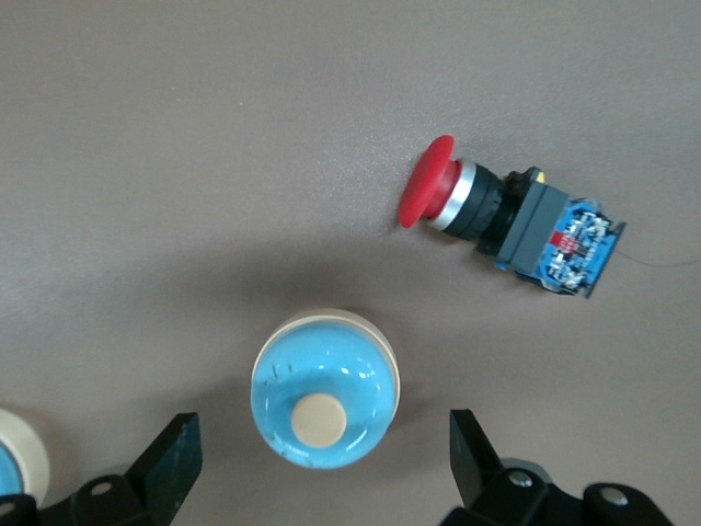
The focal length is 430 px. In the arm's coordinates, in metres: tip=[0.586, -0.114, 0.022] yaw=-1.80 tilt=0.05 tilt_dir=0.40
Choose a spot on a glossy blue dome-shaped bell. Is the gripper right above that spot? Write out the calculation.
Glossy blue dome-shaped bell: pixel (326, 401)
Where the gripper would land: (325, 419)
Error right in the picture: about 0.002 m
Error up in the picture: about 0.011 m
Picture right, in the arm's axes = (cos(yaw), sin(yaw)) = (cos(-1.80), sin(-1.80)) = (-0.227, -0.974)
Picture up, in the arm's axes = (-sin(yaw), cos(yaw)) = (0.974, -0.227)
Move = error right * picture right + error up * picture up = 0.002 * (-0.227, -0.974) + 0.011 * (0.974, -0.227) = (0.010, -0.004) m
New position = tip + move = (0.586, -0.114) + (0.010, -0.004) = (0.596, -0.118) m
Distance to move = sqrt(0.010^2 + (-0.004)^2) = 0.011 m
Lined up (within 0.02 m)? 0.011 < 0.02, so yes
